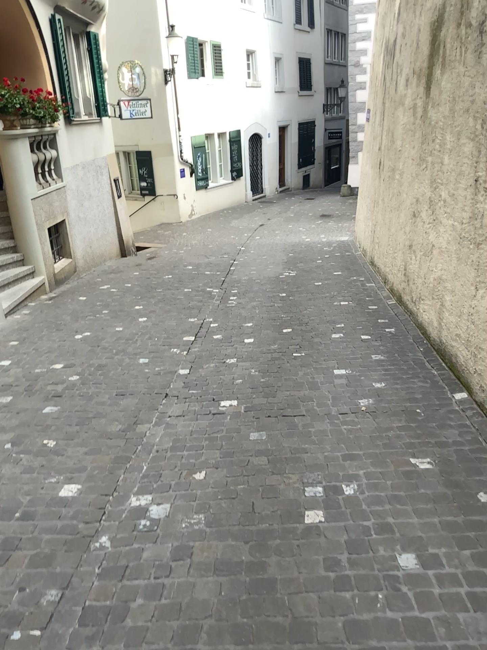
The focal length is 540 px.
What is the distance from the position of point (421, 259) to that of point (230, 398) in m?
2.23

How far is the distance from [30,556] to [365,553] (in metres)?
1.42

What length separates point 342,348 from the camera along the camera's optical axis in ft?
16.1

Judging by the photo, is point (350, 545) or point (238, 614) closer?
point (238, 614)

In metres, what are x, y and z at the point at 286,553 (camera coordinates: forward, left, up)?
(2.24, -0.18, -0.97)

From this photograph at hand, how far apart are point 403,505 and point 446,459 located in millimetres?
535

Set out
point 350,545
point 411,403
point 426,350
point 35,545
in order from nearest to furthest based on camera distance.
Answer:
point 350,545 < point 35,545 < point 411,403 < point 426,350

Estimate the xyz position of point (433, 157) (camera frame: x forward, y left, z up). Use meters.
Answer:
(4.47, -1.58, 1.32)

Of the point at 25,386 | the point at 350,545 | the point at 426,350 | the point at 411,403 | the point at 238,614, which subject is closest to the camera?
the point at 238,614

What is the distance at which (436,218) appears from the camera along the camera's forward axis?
4.49 meters

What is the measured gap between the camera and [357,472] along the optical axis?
282 centimetres

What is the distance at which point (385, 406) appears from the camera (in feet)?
11.9

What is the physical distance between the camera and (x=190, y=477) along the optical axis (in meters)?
2.91

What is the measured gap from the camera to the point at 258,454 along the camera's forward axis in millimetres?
3102

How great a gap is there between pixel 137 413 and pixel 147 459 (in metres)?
0.70

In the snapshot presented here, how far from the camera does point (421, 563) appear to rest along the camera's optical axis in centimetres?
212

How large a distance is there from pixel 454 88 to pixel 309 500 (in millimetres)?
3219

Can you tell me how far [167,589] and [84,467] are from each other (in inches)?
46.8

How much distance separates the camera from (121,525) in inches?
99.7

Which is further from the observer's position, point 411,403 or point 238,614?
point 411,403

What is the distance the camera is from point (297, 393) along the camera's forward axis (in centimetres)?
397

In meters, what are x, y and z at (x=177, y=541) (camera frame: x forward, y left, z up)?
(2.38, 0.29, -0.98)

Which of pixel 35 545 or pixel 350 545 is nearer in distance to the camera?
pixel 350 545
